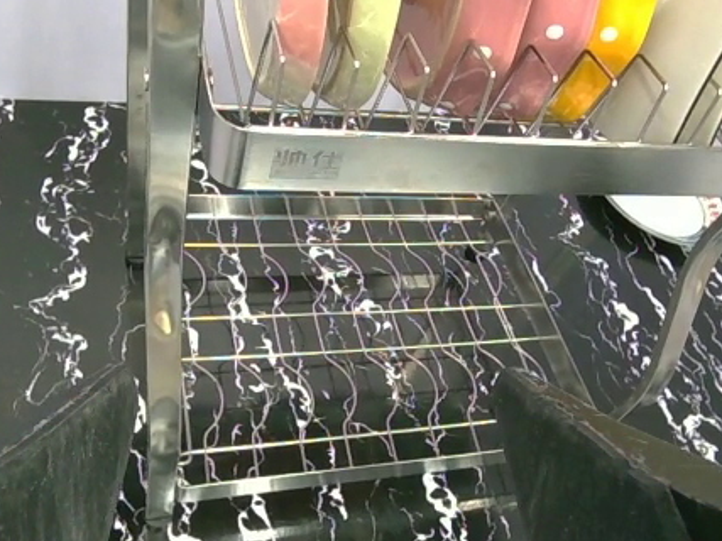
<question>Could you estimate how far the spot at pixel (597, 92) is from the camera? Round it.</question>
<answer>12 inches.</answer>
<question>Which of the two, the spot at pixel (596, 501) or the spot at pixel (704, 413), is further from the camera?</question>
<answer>The spot at pixel (704, 413).</answer>
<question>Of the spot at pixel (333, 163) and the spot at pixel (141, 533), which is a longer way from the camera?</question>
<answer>The spot at pixel (141, 533).</answer>
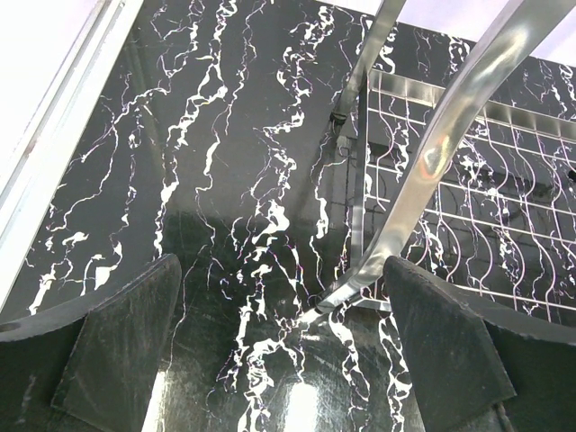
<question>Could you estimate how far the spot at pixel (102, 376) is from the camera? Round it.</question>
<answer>3 inches.</answer>
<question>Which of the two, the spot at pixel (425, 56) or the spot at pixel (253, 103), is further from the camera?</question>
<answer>The spot at pixel (425, 56).</answer>
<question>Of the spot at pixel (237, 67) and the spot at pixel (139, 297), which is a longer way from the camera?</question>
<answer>The spot at pixel (237, 67).</answer>
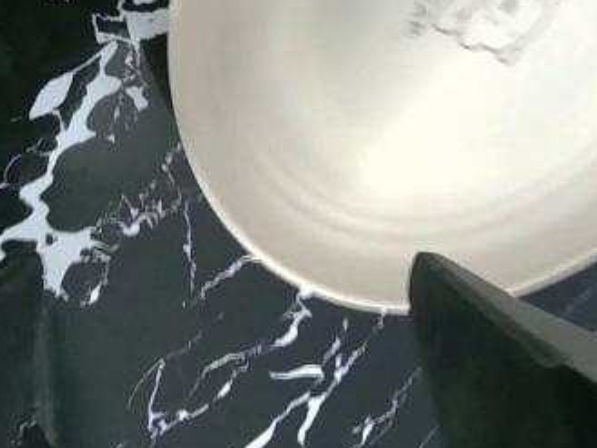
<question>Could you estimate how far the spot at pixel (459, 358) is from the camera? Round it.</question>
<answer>5 inches.</answer>
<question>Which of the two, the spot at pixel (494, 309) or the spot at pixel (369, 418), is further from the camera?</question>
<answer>The spot at pixel (369, 418).</answer>
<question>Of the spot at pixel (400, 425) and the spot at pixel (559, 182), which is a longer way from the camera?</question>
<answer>The spot at pixel (400, 425).</answer>
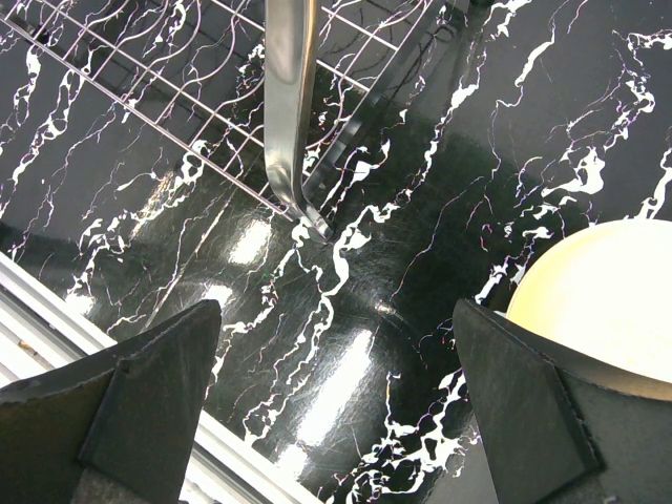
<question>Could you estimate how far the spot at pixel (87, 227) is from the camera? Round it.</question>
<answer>16 inches.</answer>
